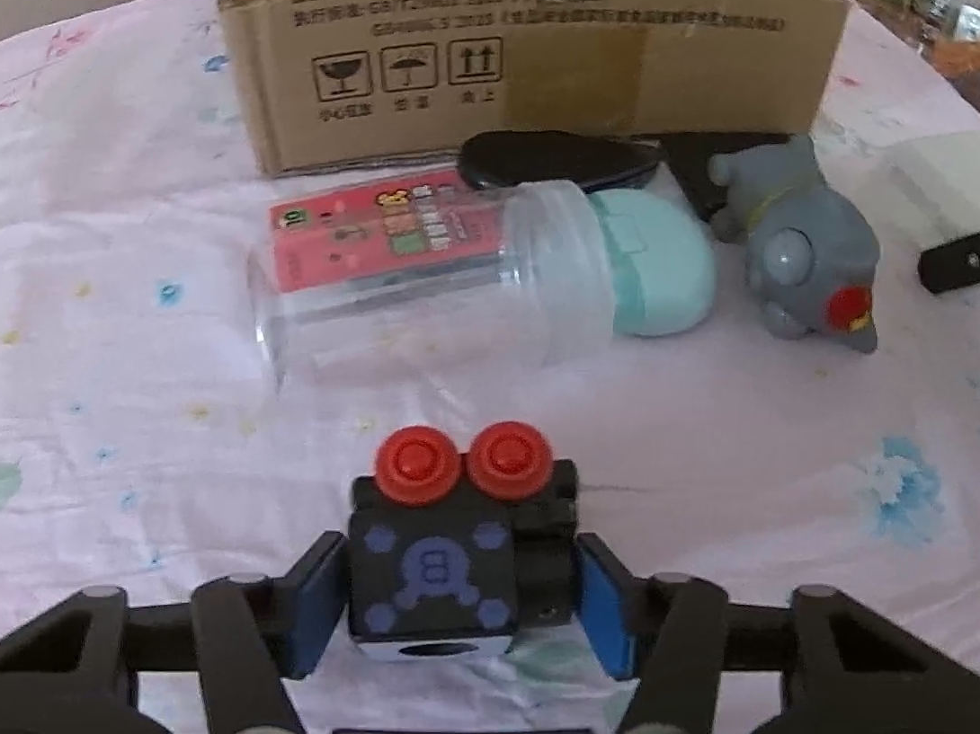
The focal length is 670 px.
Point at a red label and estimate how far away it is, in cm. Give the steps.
Pixel: (391, 225)
Edges: (273, 247), (489, 207)
Span in the image = sqrt((489 - 273)**2 + (247 - 207)**2) = 220 px
Physical span ~ 7.4 cm
Depth = focal length * physical span / span in the image = 670 * 7.4 / 220 = 22.5 cm
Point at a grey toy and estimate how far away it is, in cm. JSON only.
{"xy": [811, 257], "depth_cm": 17.3}
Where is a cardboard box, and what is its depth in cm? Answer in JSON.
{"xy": [721, 34], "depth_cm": 22.1}
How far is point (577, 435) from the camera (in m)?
0.184
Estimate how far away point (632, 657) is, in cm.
10.1
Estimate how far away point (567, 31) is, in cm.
21.5
